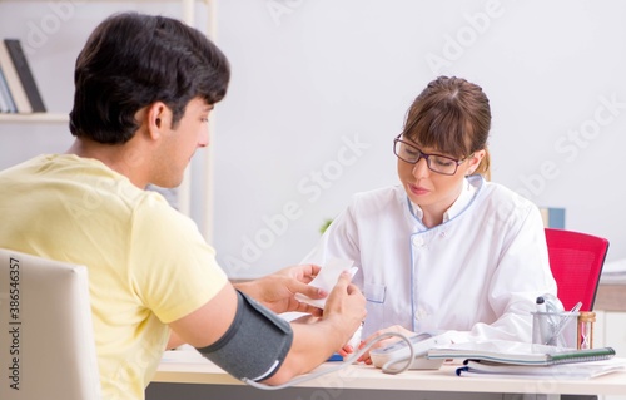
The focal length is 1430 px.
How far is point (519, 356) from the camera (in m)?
2.005
